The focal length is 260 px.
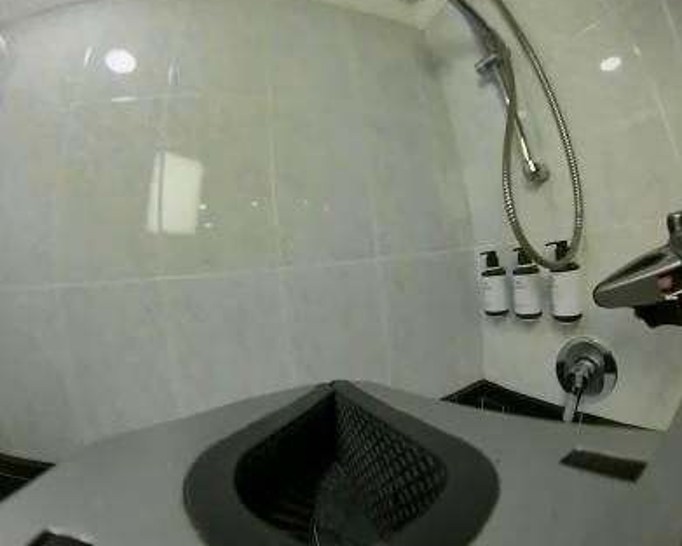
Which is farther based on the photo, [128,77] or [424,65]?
[424,65]

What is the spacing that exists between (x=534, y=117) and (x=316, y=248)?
23.70 inches

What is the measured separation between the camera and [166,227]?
1.472ft

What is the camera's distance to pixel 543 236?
0.532 meters

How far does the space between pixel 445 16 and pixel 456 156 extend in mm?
496

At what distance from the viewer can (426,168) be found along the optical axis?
0.678 metres

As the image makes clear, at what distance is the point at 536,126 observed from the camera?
485 mm

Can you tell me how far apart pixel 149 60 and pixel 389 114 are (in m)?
0.632

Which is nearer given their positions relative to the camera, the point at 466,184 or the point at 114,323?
the point at 114,323

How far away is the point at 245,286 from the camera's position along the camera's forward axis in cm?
50.6

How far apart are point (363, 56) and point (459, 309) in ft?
2.550

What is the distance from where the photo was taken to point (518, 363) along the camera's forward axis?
629 millimetres

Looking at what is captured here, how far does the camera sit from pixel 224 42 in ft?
1.557

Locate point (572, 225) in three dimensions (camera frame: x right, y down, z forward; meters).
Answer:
(0.501, -0.090, 0.461)

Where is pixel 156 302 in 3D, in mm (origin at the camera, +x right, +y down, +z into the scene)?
(-352, 63, 442)

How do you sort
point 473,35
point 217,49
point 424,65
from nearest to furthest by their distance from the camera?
1. point 217,49
2. point 473,35
3. point 424,65

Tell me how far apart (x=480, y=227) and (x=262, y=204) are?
59.8 centimetres

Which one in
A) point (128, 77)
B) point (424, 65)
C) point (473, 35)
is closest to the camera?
point (128, 77)

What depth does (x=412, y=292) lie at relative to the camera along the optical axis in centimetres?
65.0

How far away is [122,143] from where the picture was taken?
0.407m

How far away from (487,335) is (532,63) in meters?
0.732

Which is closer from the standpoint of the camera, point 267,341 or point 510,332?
point 267,341

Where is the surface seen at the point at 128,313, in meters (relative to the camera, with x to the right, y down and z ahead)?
(-0.406, 0.085, 0.421)
